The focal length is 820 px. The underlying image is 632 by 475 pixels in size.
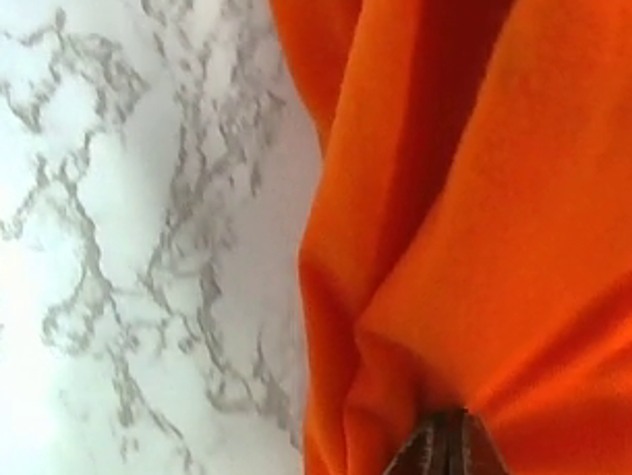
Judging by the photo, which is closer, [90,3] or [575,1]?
[575,1]

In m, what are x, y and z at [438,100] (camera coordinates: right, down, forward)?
(0.020, -0.022, 0.133)

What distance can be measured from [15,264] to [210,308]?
3.2cm

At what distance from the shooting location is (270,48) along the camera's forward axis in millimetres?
143

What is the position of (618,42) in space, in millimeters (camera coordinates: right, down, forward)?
(45, -29, 120)

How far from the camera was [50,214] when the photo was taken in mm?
143

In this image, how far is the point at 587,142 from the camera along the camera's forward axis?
0.126 meters

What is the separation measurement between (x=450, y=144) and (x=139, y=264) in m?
0.057

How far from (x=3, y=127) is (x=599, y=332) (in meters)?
0.105

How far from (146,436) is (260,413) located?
0.021 metres

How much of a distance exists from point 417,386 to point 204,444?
4.3cm

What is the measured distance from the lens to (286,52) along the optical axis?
0.465ft

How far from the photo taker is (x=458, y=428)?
0.130 metres

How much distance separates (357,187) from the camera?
0.435 feet

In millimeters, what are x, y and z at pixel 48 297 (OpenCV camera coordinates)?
(-44, 11, 146)

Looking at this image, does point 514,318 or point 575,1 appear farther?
point 514,318

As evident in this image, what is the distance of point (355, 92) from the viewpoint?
0.129 meters

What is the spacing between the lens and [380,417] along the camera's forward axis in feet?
0.460

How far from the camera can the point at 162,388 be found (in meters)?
0.151

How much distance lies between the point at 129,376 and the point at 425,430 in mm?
55

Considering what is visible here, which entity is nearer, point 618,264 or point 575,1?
point 575,1
